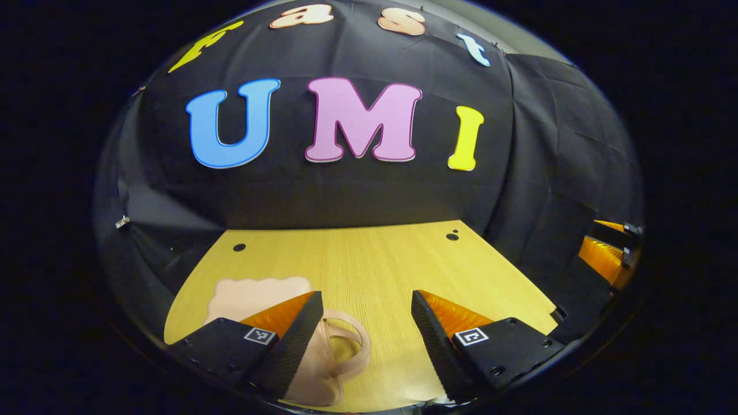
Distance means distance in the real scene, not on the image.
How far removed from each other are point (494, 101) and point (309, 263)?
3.432 ft

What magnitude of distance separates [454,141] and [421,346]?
2.400 ft

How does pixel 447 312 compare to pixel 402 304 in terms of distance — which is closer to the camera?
pixel 447 312

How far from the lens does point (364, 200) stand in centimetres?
67.8

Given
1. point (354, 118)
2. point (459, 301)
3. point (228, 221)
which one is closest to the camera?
point (459, 301)

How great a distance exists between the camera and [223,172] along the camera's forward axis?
1.566 ft

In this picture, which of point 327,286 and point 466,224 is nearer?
point 327,286

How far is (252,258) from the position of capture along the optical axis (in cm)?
53.2

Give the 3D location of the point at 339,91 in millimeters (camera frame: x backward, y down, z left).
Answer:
(-435, -400, 86)

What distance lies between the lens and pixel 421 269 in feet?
1.761

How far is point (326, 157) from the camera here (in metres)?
0.542

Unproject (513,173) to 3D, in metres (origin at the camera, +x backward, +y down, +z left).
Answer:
(-0.695, -0.214, -0.722)

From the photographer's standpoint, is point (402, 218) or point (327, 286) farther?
point (402, 218)

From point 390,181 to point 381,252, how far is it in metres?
0.286

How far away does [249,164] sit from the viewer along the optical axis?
1.607ft

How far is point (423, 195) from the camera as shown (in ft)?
2.324

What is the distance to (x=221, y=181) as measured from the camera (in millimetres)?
497

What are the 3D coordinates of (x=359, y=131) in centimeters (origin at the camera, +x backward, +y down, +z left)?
(-51.8, -27.6, 2.9)

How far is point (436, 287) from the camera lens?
1.511ft

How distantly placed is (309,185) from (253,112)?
0.342 m

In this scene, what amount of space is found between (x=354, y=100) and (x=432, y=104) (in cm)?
27.0

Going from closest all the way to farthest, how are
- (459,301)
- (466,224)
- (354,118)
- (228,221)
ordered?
(459,301), (354,118), (228,221), (466,224)

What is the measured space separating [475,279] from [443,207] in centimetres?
38.9
